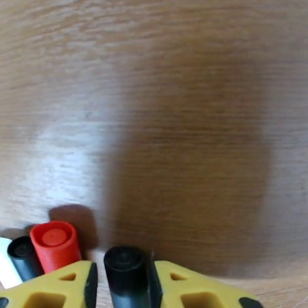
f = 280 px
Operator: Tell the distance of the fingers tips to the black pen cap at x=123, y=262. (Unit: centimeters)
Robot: The fingertips are 0.6 cm from the black pen cap at x=123, y=262.
